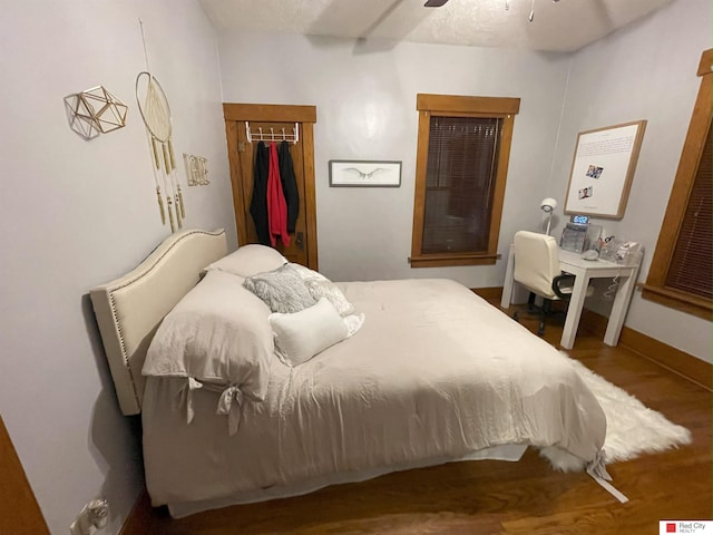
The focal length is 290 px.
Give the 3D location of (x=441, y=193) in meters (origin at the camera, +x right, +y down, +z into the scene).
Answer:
(0.95, -0.82, 3.25)

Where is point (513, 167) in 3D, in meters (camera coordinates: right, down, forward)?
(1.74, -1.11, 3.25)

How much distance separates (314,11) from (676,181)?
304 cm

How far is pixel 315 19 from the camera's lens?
240 centimetres

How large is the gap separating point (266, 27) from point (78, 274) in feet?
8.63

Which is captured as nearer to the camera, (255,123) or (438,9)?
(438,9)

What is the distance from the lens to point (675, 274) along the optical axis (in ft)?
7.33

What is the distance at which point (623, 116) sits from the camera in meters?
2.55

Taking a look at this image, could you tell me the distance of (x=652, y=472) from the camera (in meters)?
1.47

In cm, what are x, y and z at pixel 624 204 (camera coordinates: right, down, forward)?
(234, -55, 255)

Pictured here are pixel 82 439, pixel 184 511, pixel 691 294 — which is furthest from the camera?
pixel 691 294

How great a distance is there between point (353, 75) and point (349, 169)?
86 centimetres

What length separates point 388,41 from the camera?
2756 millimetres

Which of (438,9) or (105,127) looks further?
(438,9)

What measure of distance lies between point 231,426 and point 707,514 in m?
2.07

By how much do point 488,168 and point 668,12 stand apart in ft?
5.24

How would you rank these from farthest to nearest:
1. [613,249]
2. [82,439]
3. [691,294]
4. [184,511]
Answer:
[613,249], [691,294], [184,511], [82,439]

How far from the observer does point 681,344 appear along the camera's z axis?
2.19 metres

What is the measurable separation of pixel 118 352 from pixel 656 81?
3.86 meters

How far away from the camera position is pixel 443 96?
295 cm

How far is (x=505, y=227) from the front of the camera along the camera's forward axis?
3412 millimetres

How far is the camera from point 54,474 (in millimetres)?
810

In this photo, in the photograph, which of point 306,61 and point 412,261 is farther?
point 412,261
